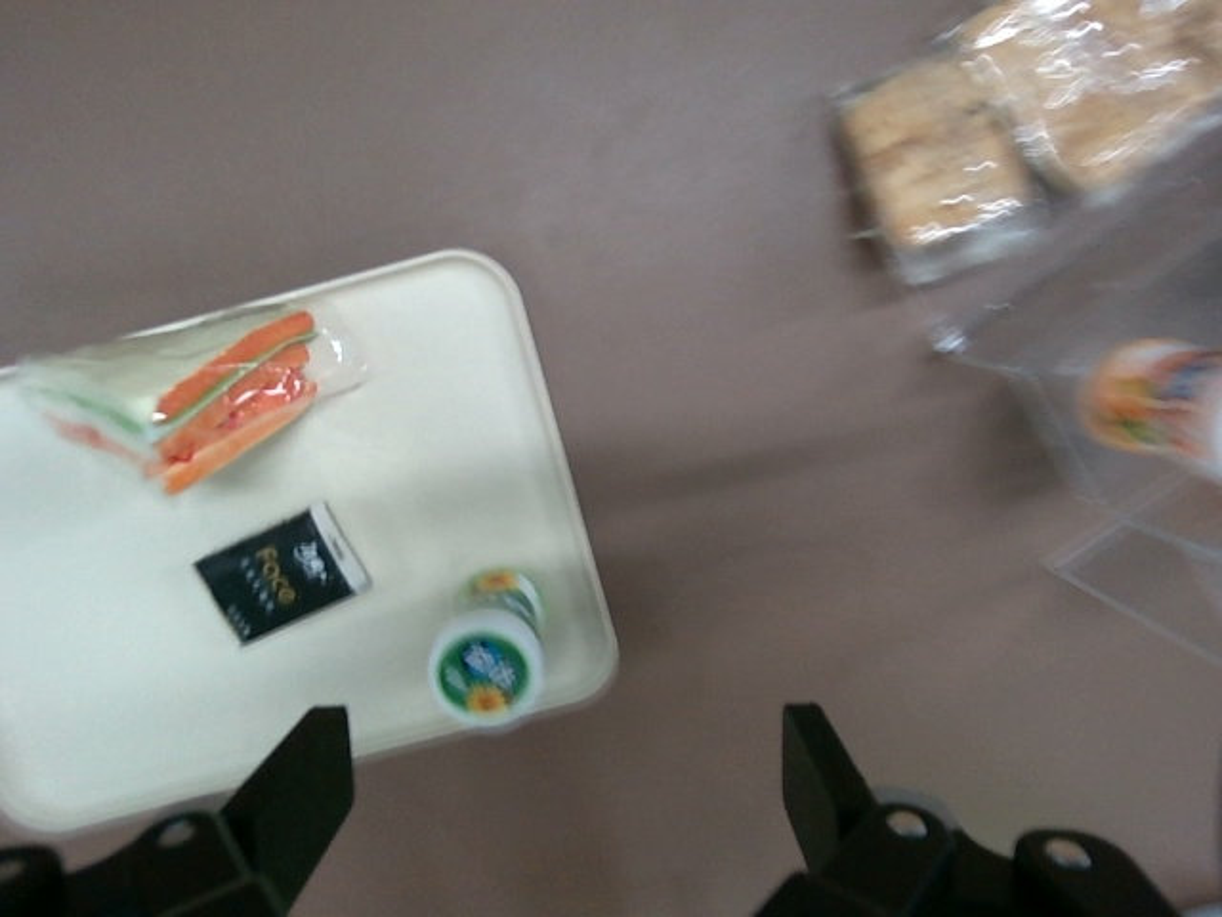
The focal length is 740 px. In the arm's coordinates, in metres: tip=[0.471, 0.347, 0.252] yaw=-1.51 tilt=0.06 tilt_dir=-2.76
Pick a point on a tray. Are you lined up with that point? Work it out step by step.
Tray: pixel (138, 707)
Going straight down, the gripper lands at: (594, 463)
Offset right in the picture ≈ -0.279 m
Offset up in the picture ≈ -0.142 m
Picture right, in the arm's axes = (cos(yaw), sin(yaw)) = (cos(-1.51), sin(-1.51)) = (0.061, -0.998)
Picture up, in the arm's axes = (-sin(yaw), cos(yaw)) = (0.998, 0.061)
Move = offset right · picture right + offset up · picture up = -0.279 · (0.061, -0.998) + (-0.142) · (0.998, 0.061) = (-0.159, 0.270) m
New position = tip + move = (0.471, 0.347) + (-0.159, 0.270) = (0.312, 0.617) m
Distance to move = √((-0.159)² + 0.270²) = 0.313 m
Lined up (within 0.02 m)? 0.313 ≥ 0.02, so no
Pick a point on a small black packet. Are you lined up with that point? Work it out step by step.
Small black packet: pixel (281, 574)
Going straight down, the gripper lands at: (594, 463)
Offset right in the picture ≈ -0.170 m
Offset up in the picture ≈ -0.050 m
Picture right, in the arm's axes = (cos(yaw), sin(yaw)) = (cos(-1.51), sin(-1.51)) = (0.061, -0.998)
Picture up, in the arm's axes = (-sin(yaw), cos(yaw)) = (0.998, 0.061)
Move = offset right · picture right + offset up · picture up = -0.170 · (0.061, -0.998) + (-0.050) · (0.998, 0.061) = (-0.060, 0.167) m
New position = tip + move = (0.471, 0.347) + (-0.060, 0.167) = (0.411, 0.514) m
Distance to move = √((-0.060)² + 0.167²) = 0.177 m
Lined up (within 0.02 m)? 0.177 ≥ 0.02, so no
